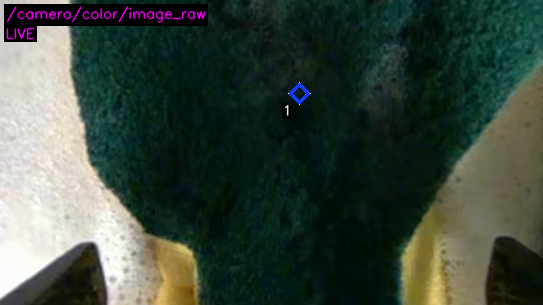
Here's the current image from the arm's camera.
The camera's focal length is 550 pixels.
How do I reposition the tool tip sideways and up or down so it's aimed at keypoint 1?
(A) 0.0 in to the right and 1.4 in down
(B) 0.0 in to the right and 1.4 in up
(B)

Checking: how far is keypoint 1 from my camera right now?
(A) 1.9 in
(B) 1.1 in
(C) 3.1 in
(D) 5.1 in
(C)

